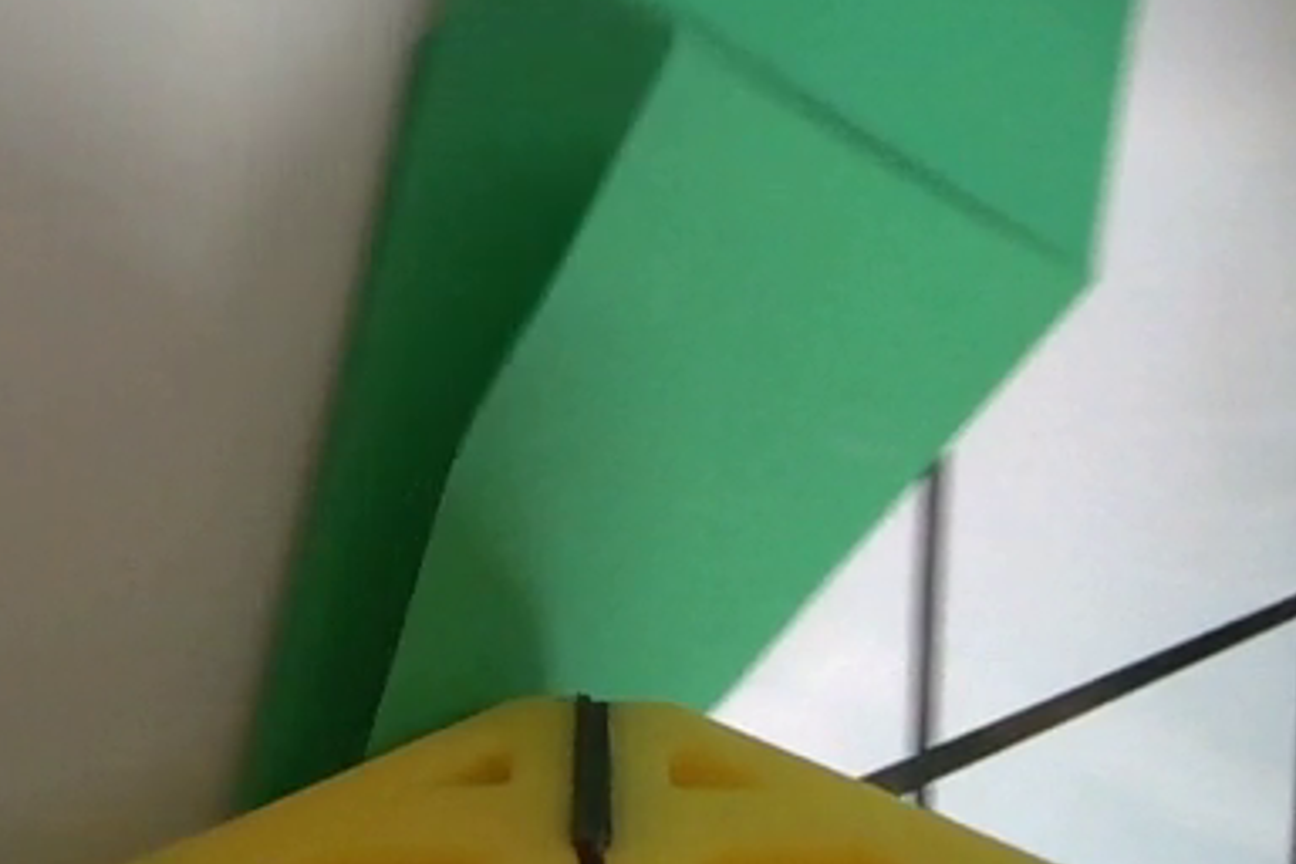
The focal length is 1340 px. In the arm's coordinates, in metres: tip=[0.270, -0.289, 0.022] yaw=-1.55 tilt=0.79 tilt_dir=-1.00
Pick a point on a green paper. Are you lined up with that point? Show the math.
Green paper: pixel (750, 167)
Where the gripper would land, going straight down: (467, 699)
Error right in the image ≈ 0.028 m
Error up in the image ≈ 0.042 m
Image right, in the arm's axes = (cos(yaw), sin(yaw)) = (cos(-1.55), sin(-1.55)) = (0.021, -1.000)
Image up, in the arm's axes = (-sin(yaw), cos(yaw)) = (1.000, 0.021)
Move = error right × image right + error up × image up = 0.028 × (0.021, -1.000) + 0.042 × (1.000, 0.021) = (0.043, -0.027) m
New position = tip + move = (0.270, -0.289) + (0.043, -0.027) = (0.313, -0.316) m
Distance to move = √(0.043² + (-0.027)²) = 0.051 m
Lined up (within 0.02 m)? 0.051 ≥ 0.02, so no
